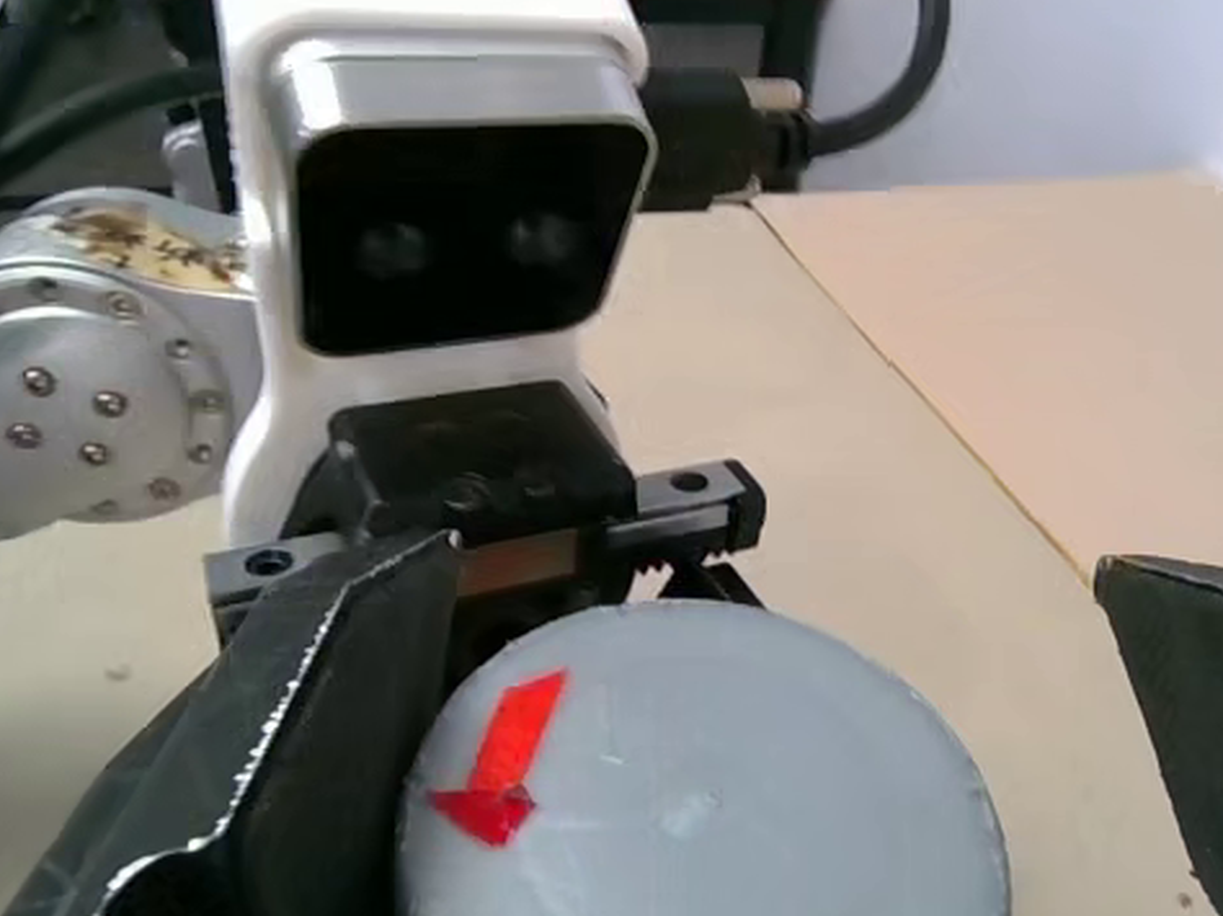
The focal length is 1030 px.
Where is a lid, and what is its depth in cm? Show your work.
Location: (700, 852)
Opposite edges: (410, 779), (1006, 891)
Span in pixels = √((1006 - 410)² + (891 - 779)²) = 606 px
Real span ≈ 4.9 cm
Distance = focal length × real span / span in pixels = 1030 × 4.9 / 606 = 8.3 cm
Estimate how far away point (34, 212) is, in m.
0.18
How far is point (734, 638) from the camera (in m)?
0.10
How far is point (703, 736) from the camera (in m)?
0.09
